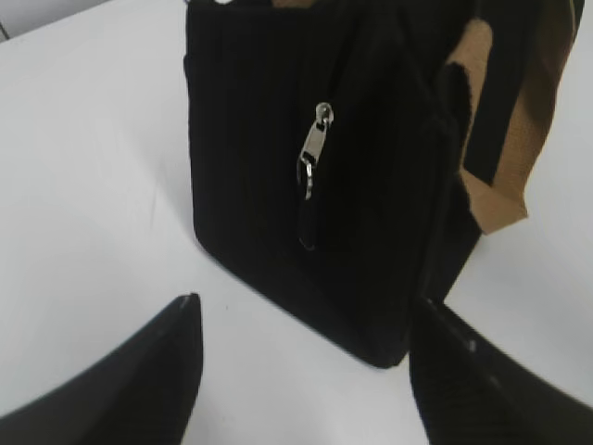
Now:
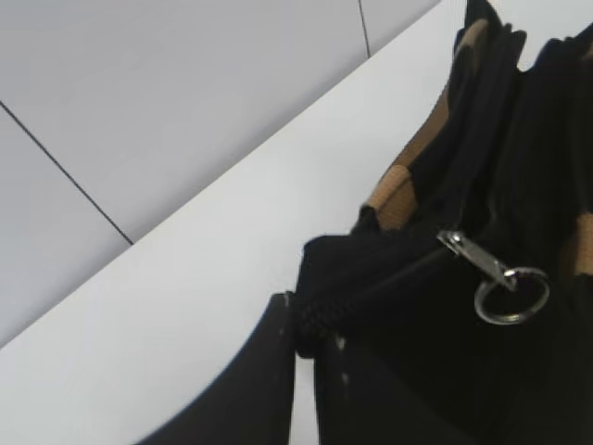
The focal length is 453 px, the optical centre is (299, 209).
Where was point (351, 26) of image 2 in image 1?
out of view
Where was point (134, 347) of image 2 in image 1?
[43, 131]
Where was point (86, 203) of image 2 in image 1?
out of view
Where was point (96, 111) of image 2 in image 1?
out of view
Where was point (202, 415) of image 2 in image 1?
on the gripper
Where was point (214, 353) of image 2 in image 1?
[126, 156]
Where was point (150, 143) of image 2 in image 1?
out of view
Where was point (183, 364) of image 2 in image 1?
[92, 158]
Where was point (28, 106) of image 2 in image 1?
out of view
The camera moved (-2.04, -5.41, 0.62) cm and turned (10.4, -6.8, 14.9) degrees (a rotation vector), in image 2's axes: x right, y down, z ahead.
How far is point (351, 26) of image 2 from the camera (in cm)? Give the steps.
In image 1: out of view, so can't triangulate
Estimated depth ≈ 55.2 cm
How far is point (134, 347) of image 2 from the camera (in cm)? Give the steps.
In image 1: (43, 131)
Lens distortion: small
With the camera's turn undone = (43, 131) rotated by (-10.4, 6.8, -14.9) degrees = (109, 273)
Disparity in y = 273 - 347 = -74 px
Pixels from centre = 273 - 209 = 64 px
Depth = (focal length · move down - pixels from centre · move ahead) / disparity = (453 · (-5.41) - 64 · 0.62) / (-74) = (-2450.73 - 39.68) / (-74) = -2490.41 / (-74) = 33.7 cm
